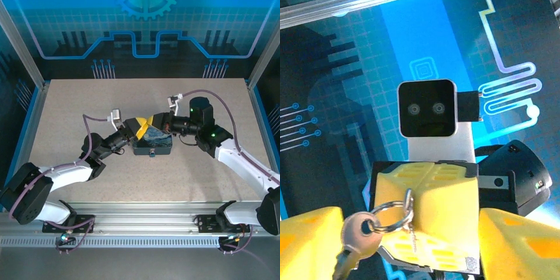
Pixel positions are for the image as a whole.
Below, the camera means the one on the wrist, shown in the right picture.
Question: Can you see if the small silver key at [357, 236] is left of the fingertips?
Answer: Yes.

